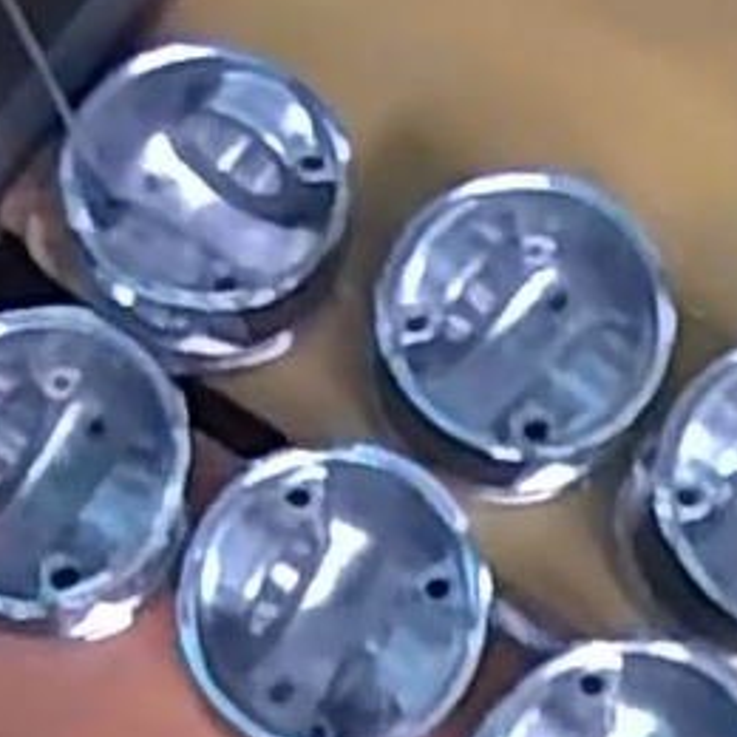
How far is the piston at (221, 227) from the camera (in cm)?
67.1
